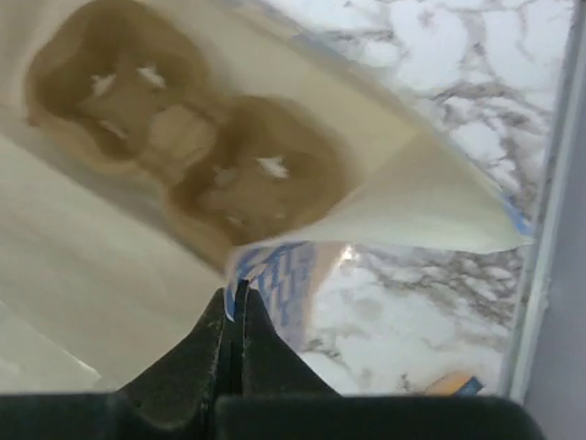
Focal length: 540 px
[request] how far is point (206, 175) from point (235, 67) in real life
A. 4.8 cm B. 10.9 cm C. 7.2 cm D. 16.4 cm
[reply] B.
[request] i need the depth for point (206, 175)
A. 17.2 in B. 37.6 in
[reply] A.
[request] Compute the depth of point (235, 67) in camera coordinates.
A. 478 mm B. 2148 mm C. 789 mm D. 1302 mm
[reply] A.
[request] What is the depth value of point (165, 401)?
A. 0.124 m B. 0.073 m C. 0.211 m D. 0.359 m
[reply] B.
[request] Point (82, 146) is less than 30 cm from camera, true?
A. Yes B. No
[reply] B.
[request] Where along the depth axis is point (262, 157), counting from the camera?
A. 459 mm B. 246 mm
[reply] A.
